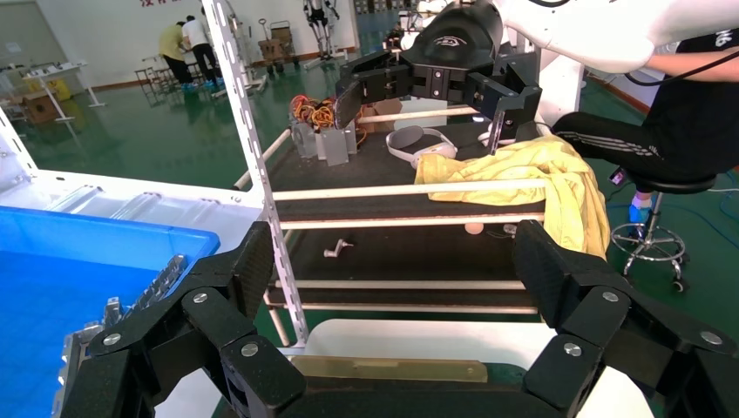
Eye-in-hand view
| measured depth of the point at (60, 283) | 0.50m |
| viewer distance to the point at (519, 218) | 1.06m |
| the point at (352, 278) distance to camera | 1.45m |
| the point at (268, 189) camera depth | 0.68m |
